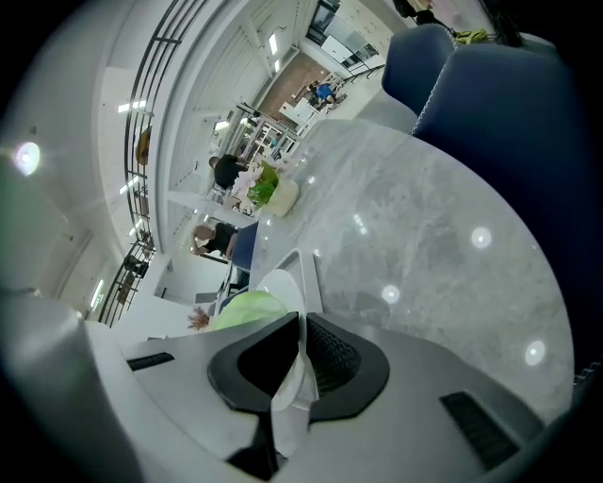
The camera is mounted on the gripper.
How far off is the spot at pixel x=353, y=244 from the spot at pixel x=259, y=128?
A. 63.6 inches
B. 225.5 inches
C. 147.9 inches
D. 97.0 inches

D. 97.0 inches

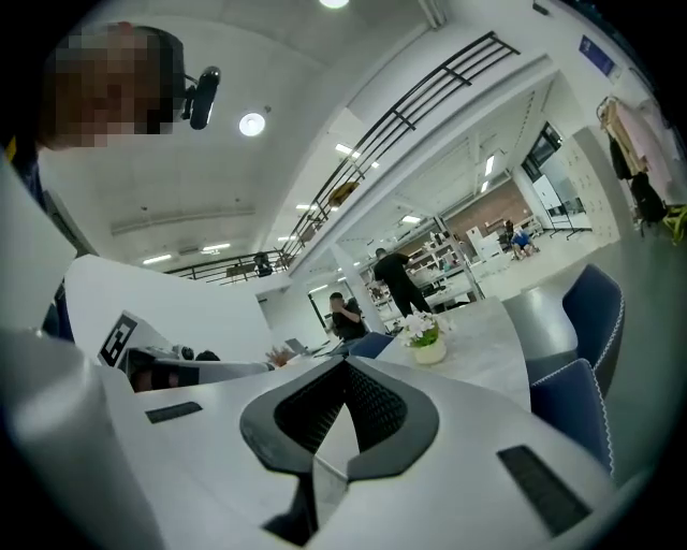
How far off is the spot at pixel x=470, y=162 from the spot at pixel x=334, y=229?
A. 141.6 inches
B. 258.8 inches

A. 141.6 inches

